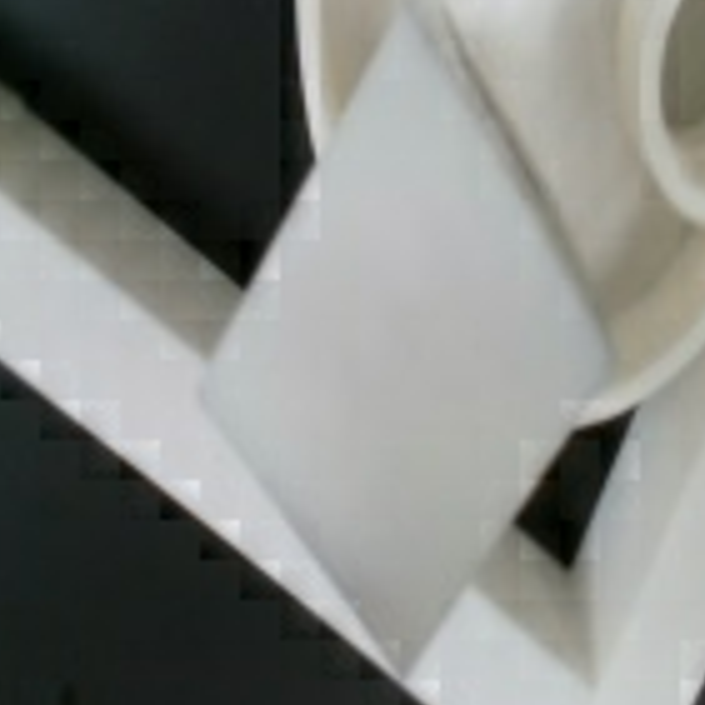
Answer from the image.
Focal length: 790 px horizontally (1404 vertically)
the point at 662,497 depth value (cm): 17.4
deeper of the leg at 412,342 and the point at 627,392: point at 627,392
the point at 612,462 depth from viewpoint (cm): 19.9
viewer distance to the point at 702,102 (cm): 17.2
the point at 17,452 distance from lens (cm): 20.8
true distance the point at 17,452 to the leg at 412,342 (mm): 151
